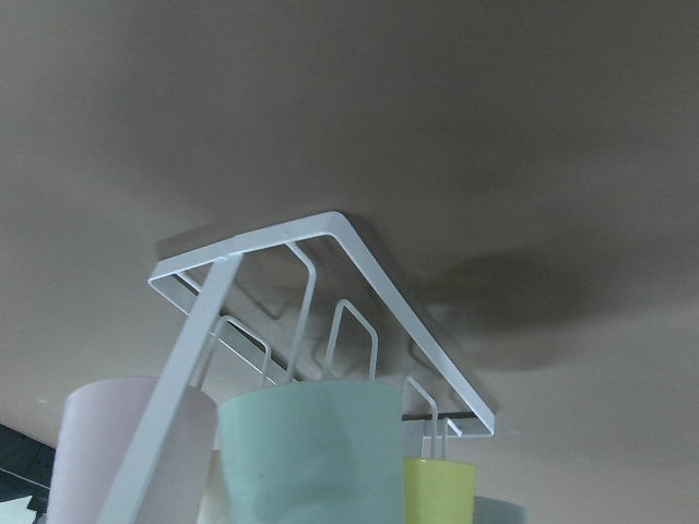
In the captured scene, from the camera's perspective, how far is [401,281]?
274mm

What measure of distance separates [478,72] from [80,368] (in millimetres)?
444

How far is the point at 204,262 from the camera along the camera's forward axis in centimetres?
27.3

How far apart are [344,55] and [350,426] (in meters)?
0.132

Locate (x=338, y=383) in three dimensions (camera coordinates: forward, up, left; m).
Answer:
(0.182, -0.043, 0.004)

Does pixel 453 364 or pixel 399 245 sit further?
pixel 453 364

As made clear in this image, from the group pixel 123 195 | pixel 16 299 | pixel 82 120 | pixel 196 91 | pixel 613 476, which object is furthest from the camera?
pixel 613 476

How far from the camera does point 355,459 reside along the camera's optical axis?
17.8 centimetres

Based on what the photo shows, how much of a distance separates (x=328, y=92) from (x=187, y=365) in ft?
0.424

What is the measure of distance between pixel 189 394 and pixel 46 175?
0.450 feet

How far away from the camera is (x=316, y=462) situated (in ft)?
0.572

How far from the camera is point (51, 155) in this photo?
0.252 m

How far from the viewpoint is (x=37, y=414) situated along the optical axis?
0.612m

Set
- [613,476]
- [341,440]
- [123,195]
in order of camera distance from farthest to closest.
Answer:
1. [613,476]
2. [123,195]
3. [341,440]

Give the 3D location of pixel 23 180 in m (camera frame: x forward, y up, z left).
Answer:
(0.272, 0.045, 0.175)

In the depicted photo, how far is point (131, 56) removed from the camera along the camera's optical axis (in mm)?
199

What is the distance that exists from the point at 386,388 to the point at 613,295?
0.131 metres

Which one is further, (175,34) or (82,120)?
(82,120)

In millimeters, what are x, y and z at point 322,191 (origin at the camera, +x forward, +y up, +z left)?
(234, 34, 13)

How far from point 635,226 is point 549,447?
24.4cm

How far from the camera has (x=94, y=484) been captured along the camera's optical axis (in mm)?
215

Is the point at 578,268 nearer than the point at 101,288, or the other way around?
the point at 578,268

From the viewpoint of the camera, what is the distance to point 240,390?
43.2cm
